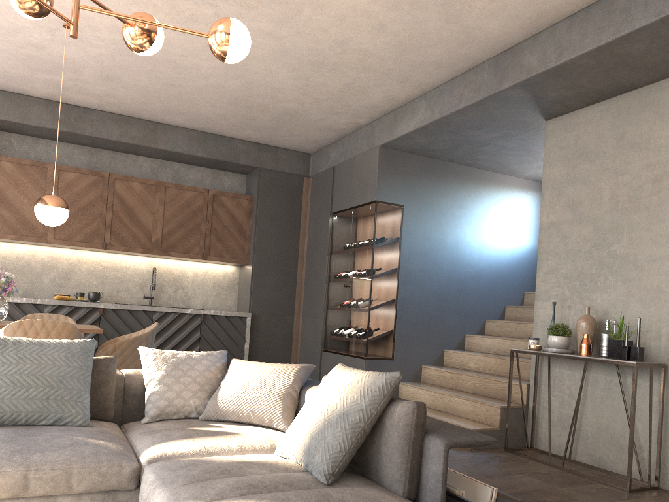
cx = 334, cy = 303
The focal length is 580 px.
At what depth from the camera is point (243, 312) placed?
6948 mm

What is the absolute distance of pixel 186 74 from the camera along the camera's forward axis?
5.18m

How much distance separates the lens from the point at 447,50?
14.4ft

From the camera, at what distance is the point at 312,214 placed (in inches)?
285

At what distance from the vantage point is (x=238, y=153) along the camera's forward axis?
701cm

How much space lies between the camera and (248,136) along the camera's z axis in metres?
6.88

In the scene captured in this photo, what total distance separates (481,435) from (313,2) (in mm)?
3103

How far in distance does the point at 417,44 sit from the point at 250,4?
1.26 metres

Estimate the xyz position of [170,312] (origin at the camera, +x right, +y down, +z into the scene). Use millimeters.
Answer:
(-1862, 93, 6564)

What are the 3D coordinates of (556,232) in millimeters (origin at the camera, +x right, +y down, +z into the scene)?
(1815, -583, 4707)

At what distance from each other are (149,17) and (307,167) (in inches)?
188

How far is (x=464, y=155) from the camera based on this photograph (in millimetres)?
6062

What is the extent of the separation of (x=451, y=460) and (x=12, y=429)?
2.84 metres

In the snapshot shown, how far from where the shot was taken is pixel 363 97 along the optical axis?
5.44 metres

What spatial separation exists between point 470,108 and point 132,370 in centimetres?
335

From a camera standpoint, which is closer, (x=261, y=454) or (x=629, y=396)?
(x=261, y=454)

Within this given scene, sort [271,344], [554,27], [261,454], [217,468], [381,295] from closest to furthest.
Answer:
[217,468] → [261,454] → [554,27] → [381,295] → [271,344]

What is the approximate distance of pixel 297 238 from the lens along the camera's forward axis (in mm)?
7352

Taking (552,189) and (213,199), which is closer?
(552,189)

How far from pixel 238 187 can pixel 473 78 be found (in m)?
3.74

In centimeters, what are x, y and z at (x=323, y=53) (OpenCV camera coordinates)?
(-9, -199, 458)

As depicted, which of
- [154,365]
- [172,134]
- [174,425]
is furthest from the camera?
[172,134]

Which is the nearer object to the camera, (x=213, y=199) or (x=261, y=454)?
(x=261, y=454)
